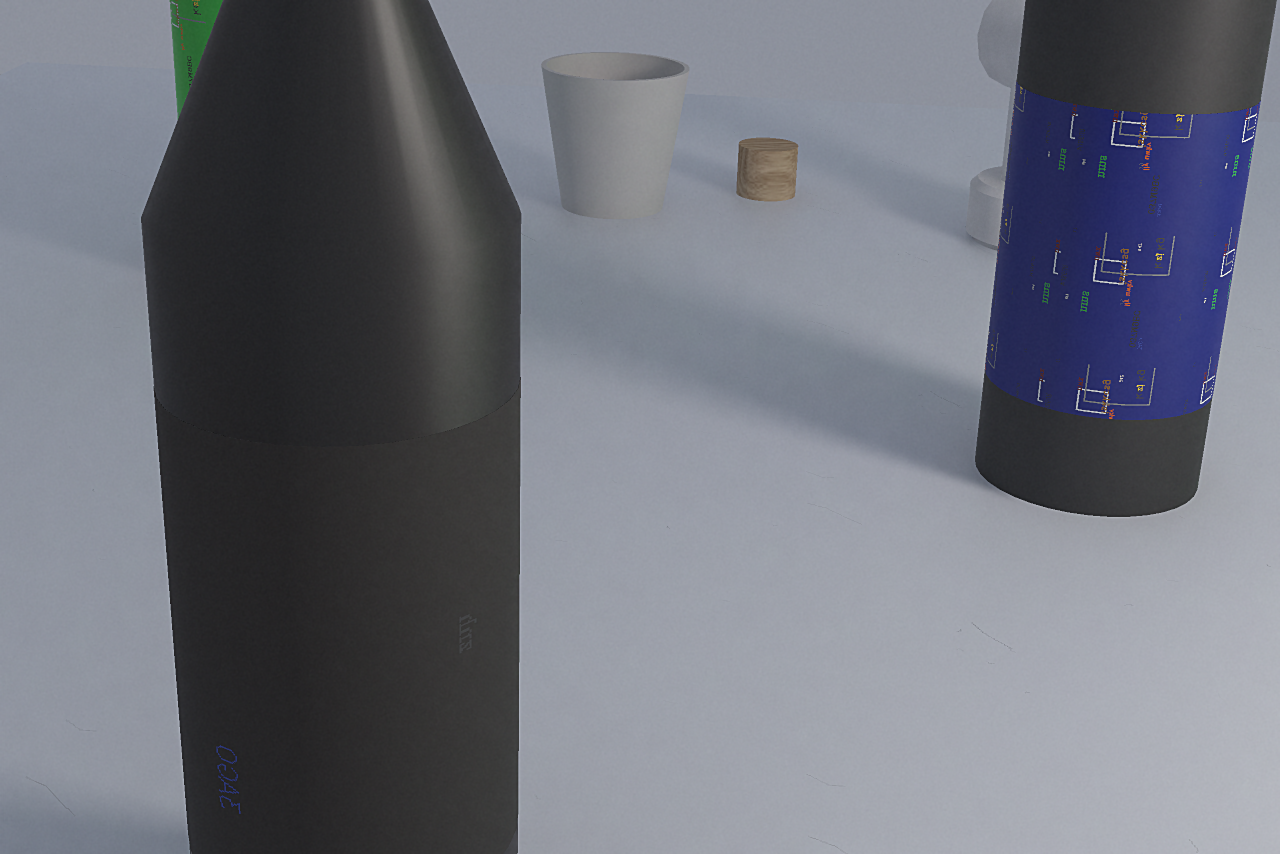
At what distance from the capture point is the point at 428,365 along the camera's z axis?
345mm

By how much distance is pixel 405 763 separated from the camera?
375mm

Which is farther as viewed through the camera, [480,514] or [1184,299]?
[1184,299]

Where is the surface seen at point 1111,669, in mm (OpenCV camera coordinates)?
(151, 78, 576)

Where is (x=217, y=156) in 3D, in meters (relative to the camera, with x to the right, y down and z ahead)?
(-0.079, -0.051, 0.335)

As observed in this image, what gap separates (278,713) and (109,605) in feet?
0.819

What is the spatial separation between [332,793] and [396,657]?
34mm

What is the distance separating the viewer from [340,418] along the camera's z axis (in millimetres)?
342

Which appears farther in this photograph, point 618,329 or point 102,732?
point 618,329

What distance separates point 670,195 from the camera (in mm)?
1103

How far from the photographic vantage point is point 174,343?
1.143 feet

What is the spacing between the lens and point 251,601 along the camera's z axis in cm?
35.9

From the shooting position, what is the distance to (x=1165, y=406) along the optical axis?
670 mm

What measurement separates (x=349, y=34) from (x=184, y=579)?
118 millimetres

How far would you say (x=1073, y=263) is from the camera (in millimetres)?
654

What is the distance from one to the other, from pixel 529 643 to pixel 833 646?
0.099 metres

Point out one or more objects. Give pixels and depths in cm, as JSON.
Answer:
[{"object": "cup", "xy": [613, 129], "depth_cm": 102.0}]

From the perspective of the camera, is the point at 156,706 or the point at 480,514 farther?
the point at 156,706
